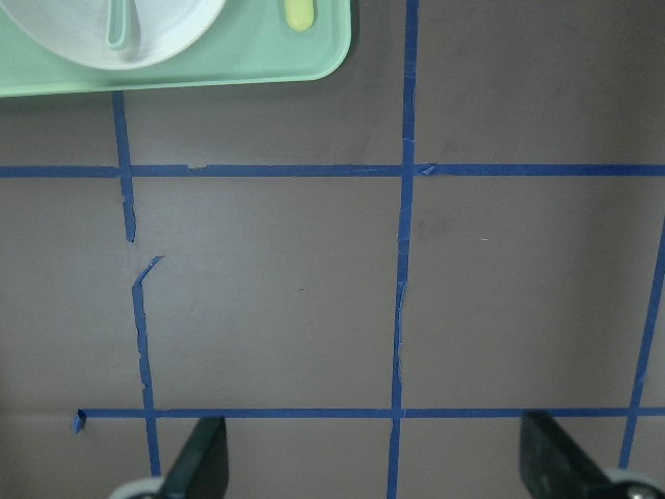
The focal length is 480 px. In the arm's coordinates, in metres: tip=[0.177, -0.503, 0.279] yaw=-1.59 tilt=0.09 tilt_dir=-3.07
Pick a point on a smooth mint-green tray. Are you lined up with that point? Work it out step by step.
Smooth mint-green tray: at (250, 46)
Where the gripper would land: (347, 256)
Error right in the picture ~ -0.075 m
Error up in the picture ~ 0.178 m
Picture right, in the arm's axes = (cos(yaw), sin(yaw)) = (cos(-1.59), sin(-1.59)) = (-0.019, -1.000)
Picture up, in the arm's axes = (-sin(yaw), cos(yaw)) = (1.000, -0.019)
Move = error right * picture right + error up * picture up = -0.075 * (-0.019, -1.000) + 0.178 * (1.000, -0.019) = (0.179, 0.072) m
Goal = tip + move = (0.177, -0.503) + (0.179, 0.072) = (0.356, -0.431) m
Length of the move = sqrt(0.179**2 + 0.072**2) = 0.193 m
Lined up (within 0.02 m)? 0.193 >= 0.02, so no
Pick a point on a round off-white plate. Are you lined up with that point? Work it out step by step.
Round off-white plate: at (70, 26)
Where the gripper would land: (347, 256)
Error right in the picture ~ -0.220 m
Error up in the picture ~ 0.196 m
Picture right, in the arm's axes = (cos(yaw), sin(yaw)) = (cos(-1.59), sin(-1.59)) = (-0.019, -1.000)
Picture up, in the arm's axes = (-sin(yaw), cos(yaw)) = (1.000, -0.019)
Move = error right * picture right + error up * picture up = -0.220 * (-0.019, -1.000) + 0.196 * (1.000, -0.019) = (0.200, 0.216) m
Goal = tip + move = (0.177, -0.503) + (0.200, 0.216) = (0.377, -0.287) m
Length of the move = sqrt(0.200**2 + 0.216**2) = 0.294 m
Lined up (within 0.02 m)? 0.294 >= 0.02, so no
